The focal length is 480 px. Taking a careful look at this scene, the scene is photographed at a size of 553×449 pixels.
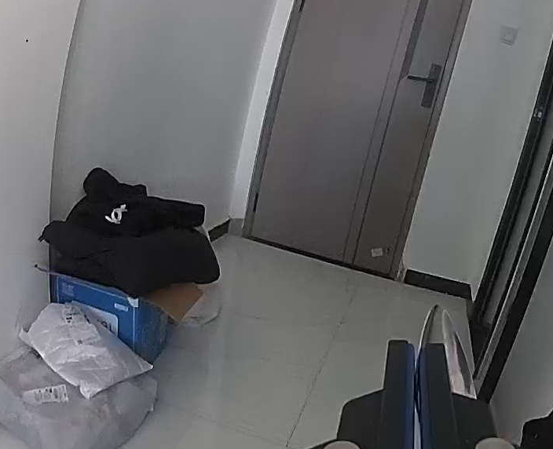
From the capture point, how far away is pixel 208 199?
229.1 centimetres

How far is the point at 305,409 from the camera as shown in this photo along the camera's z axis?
1.312 m

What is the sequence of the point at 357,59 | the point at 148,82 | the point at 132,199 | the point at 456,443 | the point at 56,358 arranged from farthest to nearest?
the point at 357,59 → the point at 148,82 → the point at 132,199 → the point at 56,358 → the point at 456,443

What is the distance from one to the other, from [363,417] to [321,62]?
7.870ft

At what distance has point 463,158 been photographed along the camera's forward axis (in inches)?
86.66

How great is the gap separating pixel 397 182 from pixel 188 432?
1640 millimetres

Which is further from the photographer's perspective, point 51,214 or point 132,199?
point 132,199

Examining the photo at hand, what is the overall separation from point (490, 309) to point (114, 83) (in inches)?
67.84

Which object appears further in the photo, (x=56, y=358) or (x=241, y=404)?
(x=241, y=404)

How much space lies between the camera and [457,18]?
2058 millimetres

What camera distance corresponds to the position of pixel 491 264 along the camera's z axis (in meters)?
2.106

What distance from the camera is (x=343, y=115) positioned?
7.734 ft

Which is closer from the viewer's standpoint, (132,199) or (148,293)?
(148,293)

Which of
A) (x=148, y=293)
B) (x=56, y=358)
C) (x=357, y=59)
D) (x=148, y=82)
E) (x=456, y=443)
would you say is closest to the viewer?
(x=456, y=443)

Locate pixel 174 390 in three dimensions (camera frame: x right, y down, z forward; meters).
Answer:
(-0.304, 0.453, 1.291)

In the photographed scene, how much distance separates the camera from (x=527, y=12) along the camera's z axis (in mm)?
1929

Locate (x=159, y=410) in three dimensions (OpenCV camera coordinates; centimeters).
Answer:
(-33.0, 47.5, 119.1)

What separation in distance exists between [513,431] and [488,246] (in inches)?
54.52

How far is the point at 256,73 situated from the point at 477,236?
139.0 centimetres

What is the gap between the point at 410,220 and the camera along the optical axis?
93.19 inches

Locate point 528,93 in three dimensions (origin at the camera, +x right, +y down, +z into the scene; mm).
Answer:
(1162, -646, 2015)

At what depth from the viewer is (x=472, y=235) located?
7.460 feet

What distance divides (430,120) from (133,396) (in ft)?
5.942
